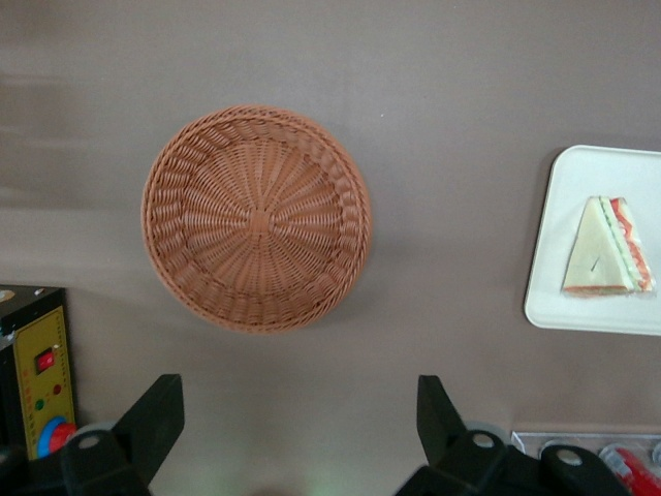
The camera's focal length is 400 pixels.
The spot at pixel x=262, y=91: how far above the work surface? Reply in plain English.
It's 0.0 centimetres up.
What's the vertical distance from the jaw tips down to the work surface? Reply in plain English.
I'd estimate 41.3 centimetres.
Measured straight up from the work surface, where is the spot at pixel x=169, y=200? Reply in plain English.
Its height is 3.2 centimetres.
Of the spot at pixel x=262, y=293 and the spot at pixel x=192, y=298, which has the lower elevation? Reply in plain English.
It's the spot at pixel x=262, y=293.
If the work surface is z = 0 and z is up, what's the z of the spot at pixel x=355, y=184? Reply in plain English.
Its height is 5.8 centimetres.
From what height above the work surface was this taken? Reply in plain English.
The camera is at 56.0 centimetres.
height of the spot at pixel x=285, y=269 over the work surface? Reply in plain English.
It's 1.6 centimetres up.
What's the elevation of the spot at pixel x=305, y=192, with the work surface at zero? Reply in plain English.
It's 1.6 centimetres up.
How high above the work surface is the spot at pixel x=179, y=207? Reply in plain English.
Its height is 1.7 centimetres.
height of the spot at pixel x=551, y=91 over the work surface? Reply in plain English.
Its height is 0.0 centimetres.
